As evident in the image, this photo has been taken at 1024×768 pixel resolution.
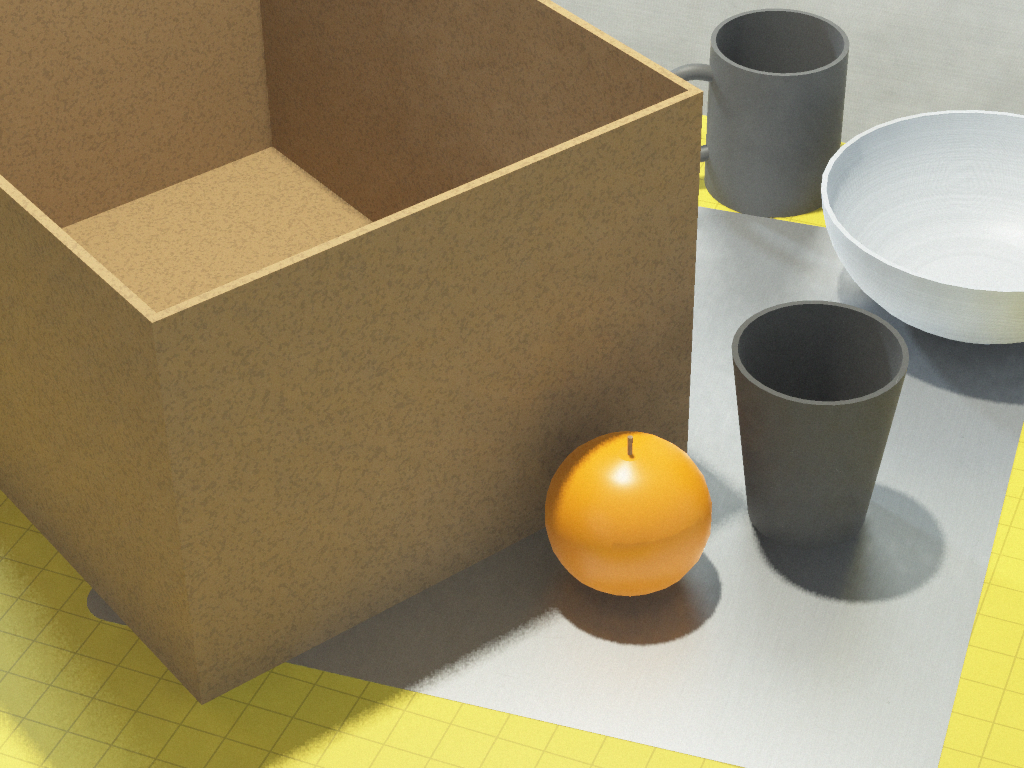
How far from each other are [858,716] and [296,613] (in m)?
0.27

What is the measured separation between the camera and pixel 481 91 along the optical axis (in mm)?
1241

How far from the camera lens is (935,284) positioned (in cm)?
122.7

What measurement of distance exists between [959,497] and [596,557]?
0.21 m

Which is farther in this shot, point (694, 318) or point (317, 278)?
point (694, 318)

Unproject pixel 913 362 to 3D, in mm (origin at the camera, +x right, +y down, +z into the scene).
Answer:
(223, -12, 1286)

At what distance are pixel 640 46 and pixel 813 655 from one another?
2.668 feet

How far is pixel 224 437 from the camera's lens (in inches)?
39.54

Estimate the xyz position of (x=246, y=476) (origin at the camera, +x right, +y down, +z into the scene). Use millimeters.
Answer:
(-118, 41, 1025)

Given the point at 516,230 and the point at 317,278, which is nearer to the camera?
the point at 317,278

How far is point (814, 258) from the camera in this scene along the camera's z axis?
53.87 inches

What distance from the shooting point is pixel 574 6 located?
181.4 centimetres

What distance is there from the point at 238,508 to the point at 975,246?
0.54 metres

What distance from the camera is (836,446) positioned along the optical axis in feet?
3.64

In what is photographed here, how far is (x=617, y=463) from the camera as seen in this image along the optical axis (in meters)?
1.10

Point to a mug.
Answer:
(772, 113)

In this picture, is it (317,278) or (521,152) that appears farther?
(521,152)

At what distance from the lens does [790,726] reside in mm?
1065
